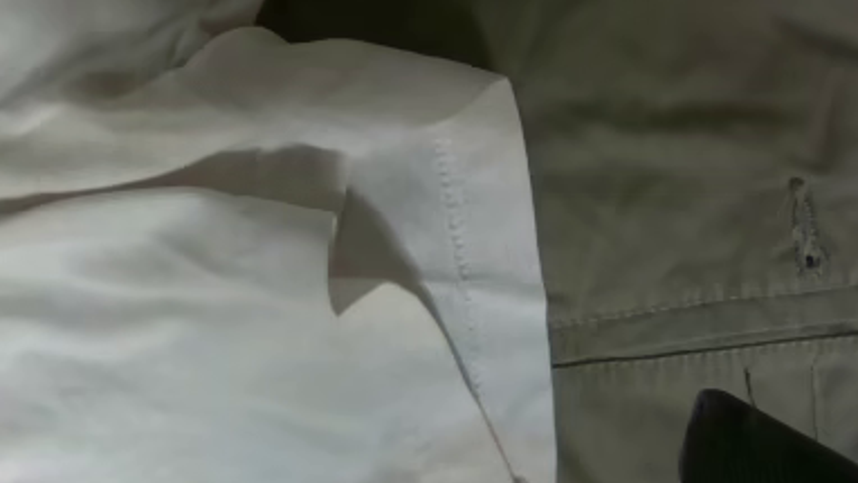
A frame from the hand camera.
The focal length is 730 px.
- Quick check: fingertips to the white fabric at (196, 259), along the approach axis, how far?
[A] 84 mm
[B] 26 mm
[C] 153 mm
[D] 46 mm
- A
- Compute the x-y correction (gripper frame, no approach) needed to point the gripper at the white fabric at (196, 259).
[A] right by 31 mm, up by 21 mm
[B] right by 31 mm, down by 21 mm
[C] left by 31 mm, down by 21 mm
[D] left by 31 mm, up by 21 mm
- C
